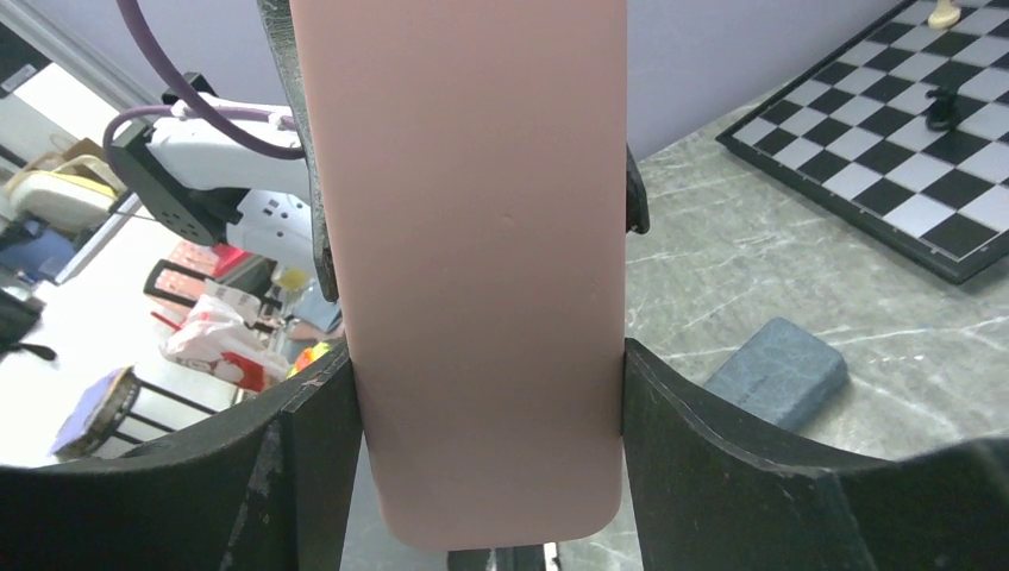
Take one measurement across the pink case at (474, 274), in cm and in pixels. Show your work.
Physical size ≈ 6.7 cm
Endpoints: (337, 274), (624, 274)
Size in the image = 624 − 337 = 287 px
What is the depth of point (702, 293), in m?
0.53
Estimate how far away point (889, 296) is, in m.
0.42
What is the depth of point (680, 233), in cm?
59.7
